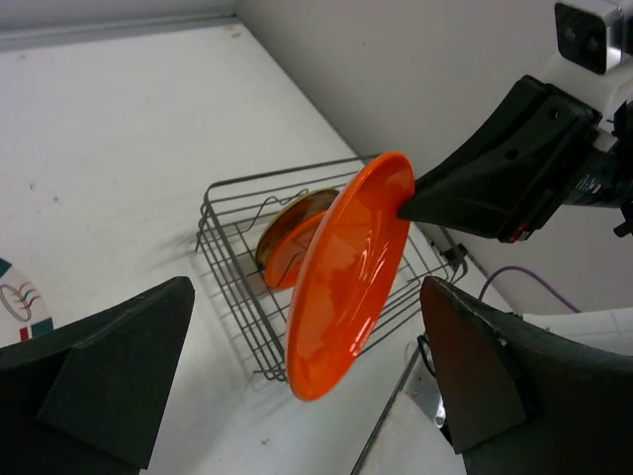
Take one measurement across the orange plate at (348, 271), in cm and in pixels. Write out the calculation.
Physical size ≈ 14.2 cm
Opposite edges: (300, 398), (392, 153)
Apparent size = √((392 − 300)² + (398 − 153)²) = 262 px
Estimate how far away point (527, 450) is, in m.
0.075
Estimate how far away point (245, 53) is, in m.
0.754
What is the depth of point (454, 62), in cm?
69.6
